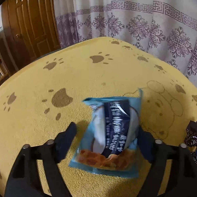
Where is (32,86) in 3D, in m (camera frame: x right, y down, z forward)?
(-0.160, -0.028, 0.185)

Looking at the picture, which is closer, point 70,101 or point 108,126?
point 108,126

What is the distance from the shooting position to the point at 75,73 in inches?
7.81

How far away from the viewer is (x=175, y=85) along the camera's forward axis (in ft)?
0.53

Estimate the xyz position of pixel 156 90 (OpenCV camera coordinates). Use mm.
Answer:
(112, -15, 155)

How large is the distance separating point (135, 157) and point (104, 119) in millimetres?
66

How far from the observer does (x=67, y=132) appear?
0.291ft

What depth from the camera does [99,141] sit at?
0.09 m

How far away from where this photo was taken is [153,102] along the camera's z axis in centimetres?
13.9

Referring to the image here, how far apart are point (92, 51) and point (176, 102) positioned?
26.3cm

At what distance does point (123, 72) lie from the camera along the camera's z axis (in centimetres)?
19.2

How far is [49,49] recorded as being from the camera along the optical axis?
3.772ft

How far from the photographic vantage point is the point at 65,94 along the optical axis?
6.40 inches

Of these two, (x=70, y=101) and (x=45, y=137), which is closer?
(x=45, y=137)

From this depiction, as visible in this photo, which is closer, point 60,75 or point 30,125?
point 30,125

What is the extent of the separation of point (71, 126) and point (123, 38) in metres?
0.47

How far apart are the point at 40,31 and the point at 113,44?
1.30 m
